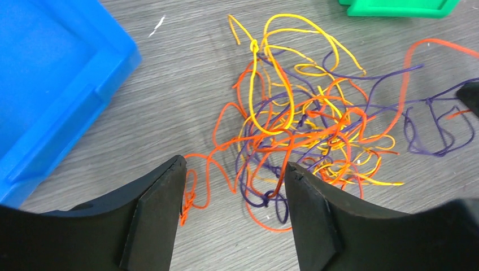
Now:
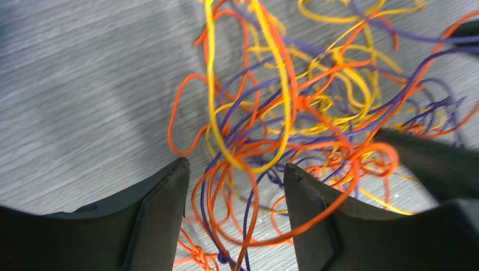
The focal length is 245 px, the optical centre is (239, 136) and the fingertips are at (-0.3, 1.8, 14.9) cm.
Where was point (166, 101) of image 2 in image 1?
[210, 119]
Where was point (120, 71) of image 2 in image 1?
[186, 99]
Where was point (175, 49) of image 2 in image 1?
[219, 89]
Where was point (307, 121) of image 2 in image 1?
[301, 140]
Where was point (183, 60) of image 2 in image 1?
[223, 96]
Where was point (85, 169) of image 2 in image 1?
[153, 157]
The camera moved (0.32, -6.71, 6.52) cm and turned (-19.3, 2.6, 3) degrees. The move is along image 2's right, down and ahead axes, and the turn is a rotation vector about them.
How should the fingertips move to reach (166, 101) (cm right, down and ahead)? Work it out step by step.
Match in image 1: (210, 119)
Lens distortion: small
With the camera's turn undone = (210, 119) rotated by (19.3, -2.6, -3) degrees = (192, 32)
Disparity in y = 32 − 101 = -69 px
Pixels from centre = 32 − 136 = -104 px
Depth = (focal length × move down − pixels from centre × move ahead) ÷ disparity = (245 × (-6.71) − (-104) × 6.52) ÷ (-69) = (-1643.95 − (-678.08)) ÷ (-69) = -965.87 ÷ (-69) = 14.0 cm
Right of the camera = (x − centre x) × depth ÷ focal length = (166 − 239) × 14.0 ÷ 245 = -4.2 cm
Down from the camera = (y − centre y) × depth ÷ focal length = (101 − 136) × 14.0 ÷ 245 = -2.0 cm
From the fingertips = (right, down, depth) − fingertips = (-4.2, -2.0, 14.0) − (-0.3, 1.8, 14.9) = (-3.9, -3.8, -0.9) cm
Would the fingertips close on that exact spot? no
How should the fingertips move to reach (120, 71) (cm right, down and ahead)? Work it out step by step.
Match in image 1: (186, 99)
Lens distortion: small
With the camera's turn undone = (186, 99) rotated by (19.3, -2.6, -3) degrees = (163, 9)
Disparity in y = 9 − 71 = -62 px
Pixels from centre = 9 − 136 = -127 px
Depth = (focal length × move down − pixels from centre × move ahead) ÷ disparity = (245 × (-6.71) − (-127) × 6.52) ÷ (-62) = (-1643.95 − (-828.04)) ÷ (-62) = -815.91 ÷ (-62) = 13.2 cm
Right of the camera = (x − centre x) × depth ÷ focal length = (120 − 239) × 13.2 ÷ 245 = -6.4 cm
Down from the camera = (y − centre y) × depth ÷ focal length = (71 − 136) × 13.2 ÷ 245 = -3.5 cm
From the fingertips = (right, down, depth) − fingertips = (-6.4, -3.5, 13.2) − (-0.3, 1.8, 14.9) = (-6.1, -5.3, -1.7) cm
Would the fingertips close on that exact spot? no
